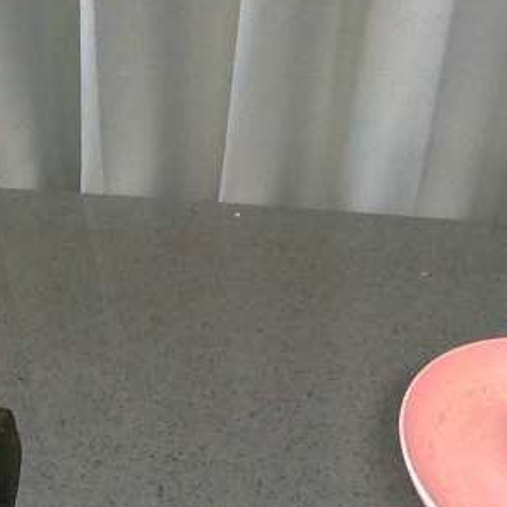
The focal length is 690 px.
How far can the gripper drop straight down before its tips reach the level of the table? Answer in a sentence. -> To bring its tips level with the table, the hand must descend 0.239 metres.
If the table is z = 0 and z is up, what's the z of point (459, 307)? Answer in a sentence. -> Measured up from the table, point (459, 307) is at 0.000 metres.
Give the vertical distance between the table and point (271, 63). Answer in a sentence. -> Relative to the table, the height of point (271, 63) is 0.157 metres.
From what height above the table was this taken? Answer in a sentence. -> The lens's height over the table is 0.311 metres.
